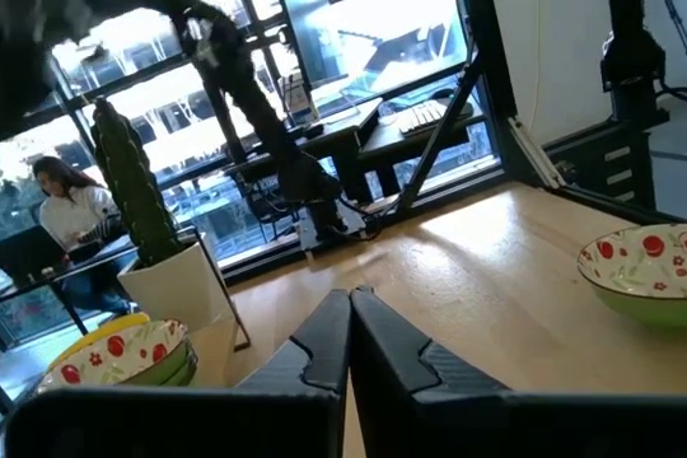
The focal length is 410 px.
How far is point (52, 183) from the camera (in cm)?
244.1
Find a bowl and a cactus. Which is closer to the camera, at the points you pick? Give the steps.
Bowl: at (646, 265), depth ≈ 37.8 cm
Cactus: at (121, 157), depth ≈ 57.2 cm
Depths: 37.8 < 57.2
Closer to the camera: bowl
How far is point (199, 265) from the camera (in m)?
0.575
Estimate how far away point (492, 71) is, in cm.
70.8
